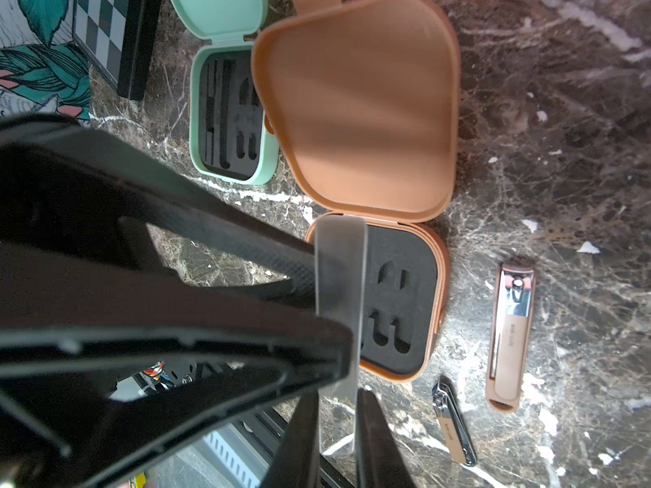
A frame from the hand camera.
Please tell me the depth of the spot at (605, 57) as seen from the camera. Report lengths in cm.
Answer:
13.0 cm, roughly.
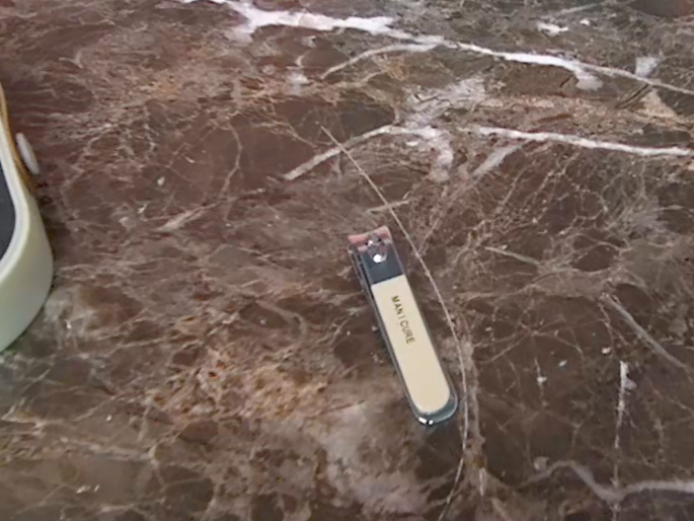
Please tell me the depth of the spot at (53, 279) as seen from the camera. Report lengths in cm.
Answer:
20.1 cm, roughly.
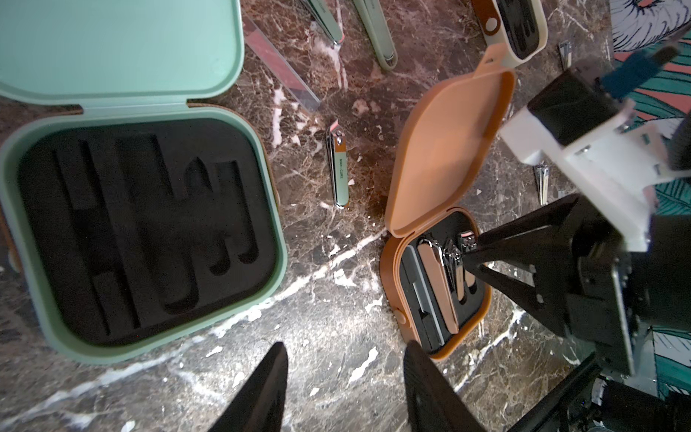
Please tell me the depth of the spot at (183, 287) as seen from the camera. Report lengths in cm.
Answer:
13.5 cm, roughly.
